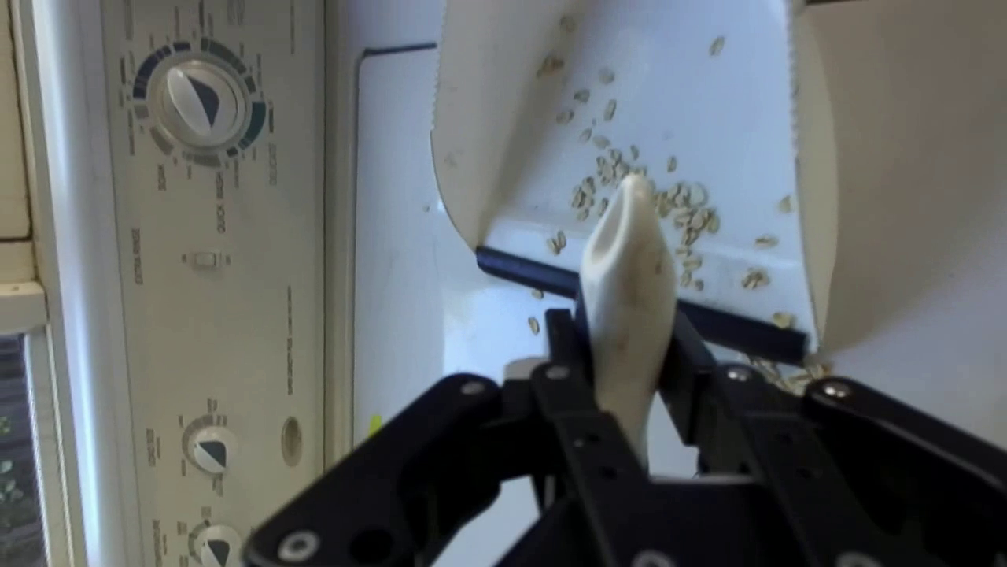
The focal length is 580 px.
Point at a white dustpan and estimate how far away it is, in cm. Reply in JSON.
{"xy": [701, 64], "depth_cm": 26.1}
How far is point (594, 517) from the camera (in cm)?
7.6
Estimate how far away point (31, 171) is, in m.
0.61
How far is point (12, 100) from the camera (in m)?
0.60
